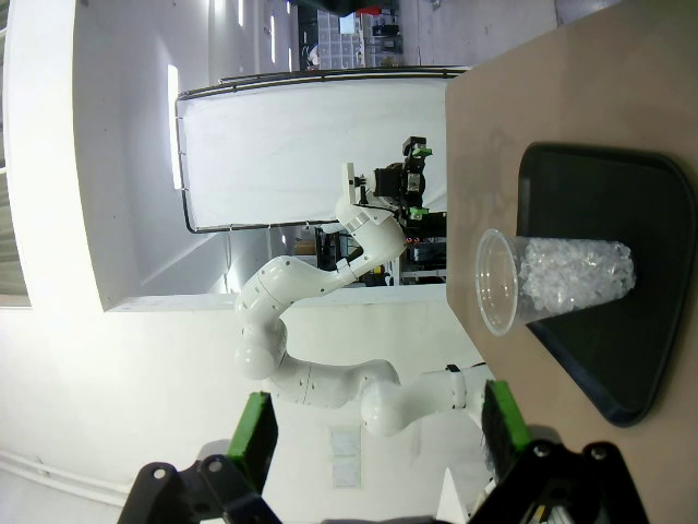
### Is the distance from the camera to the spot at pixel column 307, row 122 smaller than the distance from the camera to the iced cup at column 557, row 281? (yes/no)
no

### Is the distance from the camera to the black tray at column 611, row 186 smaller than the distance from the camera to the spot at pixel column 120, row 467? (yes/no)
yes

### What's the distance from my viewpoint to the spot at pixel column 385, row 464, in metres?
It's roughly 2.359 metres from the lens.

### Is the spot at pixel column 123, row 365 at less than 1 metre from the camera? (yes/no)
no

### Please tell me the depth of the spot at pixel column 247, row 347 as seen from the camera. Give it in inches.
Its depth is about 32.6 inches.

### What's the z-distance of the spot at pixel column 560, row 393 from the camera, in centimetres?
That's 45.8 centimetres.

